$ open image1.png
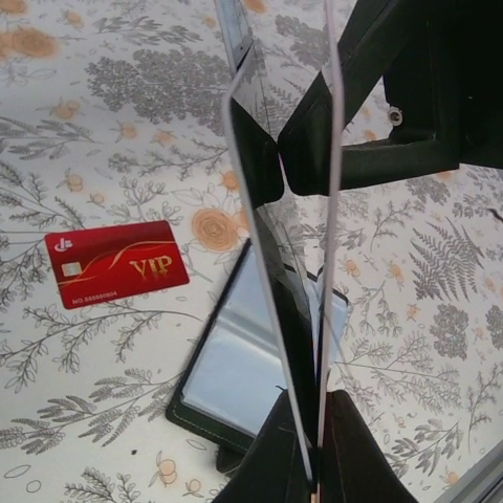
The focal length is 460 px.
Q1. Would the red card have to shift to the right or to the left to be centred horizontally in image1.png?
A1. Right.

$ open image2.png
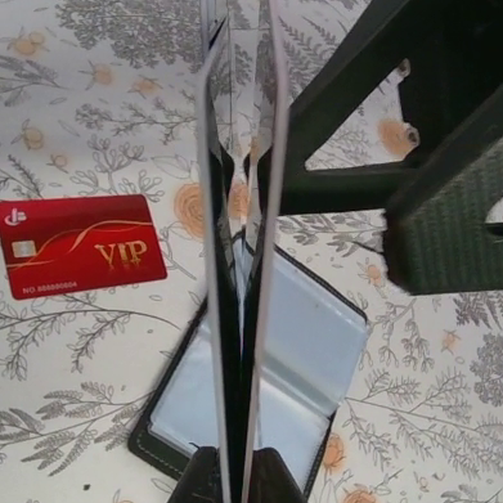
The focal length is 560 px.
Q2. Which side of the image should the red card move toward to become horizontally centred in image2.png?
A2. Right.

